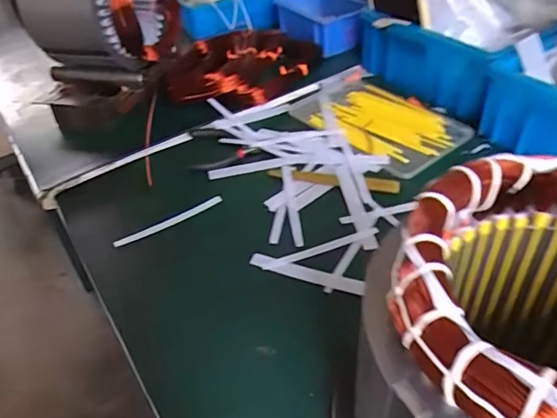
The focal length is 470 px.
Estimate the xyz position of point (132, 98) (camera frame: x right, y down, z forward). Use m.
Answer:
(-0.185, -0.140, 0.586)

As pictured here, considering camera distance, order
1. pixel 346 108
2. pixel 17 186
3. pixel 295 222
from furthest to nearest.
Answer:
pixel 17 186 → pixel 346 108 → pixel 295 222

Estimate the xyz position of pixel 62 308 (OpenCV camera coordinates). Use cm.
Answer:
(-65.9, 30.3, 139.8)

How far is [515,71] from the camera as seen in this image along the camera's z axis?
477mm

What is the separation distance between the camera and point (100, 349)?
128.8cm

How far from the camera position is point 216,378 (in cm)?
32.2

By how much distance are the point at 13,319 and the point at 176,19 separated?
1.20m

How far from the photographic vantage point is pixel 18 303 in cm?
150.5

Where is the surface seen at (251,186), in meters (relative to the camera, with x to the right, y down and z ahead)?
(-0.030, -0.024, 0.503)

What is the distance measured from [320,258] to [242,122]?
0.754ft

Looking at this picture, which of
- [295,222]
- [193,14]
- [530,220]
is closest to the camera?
[530,220]

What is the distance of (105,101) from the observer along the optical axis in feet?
1.82

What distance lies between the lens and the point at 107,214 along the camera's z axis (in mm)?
488

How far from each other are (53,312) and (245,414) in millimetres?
1290

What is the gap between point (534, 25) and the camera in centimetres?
58.4

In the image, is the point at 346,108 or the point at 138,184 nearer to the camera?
the point at 138,184

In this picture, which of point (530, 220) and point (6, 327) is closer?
point (530, 220)

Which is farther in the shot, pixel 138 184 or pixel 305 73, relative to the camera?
pixel 305 73

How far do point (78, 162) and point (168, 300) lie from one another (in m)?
0.20

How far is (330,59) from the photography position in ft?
2.27

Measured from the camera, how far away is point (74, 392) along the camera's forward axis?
1.23m

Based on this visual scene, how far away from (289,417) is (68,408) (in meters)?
1.13

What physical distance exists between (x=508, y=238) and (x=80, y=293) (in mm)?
1392
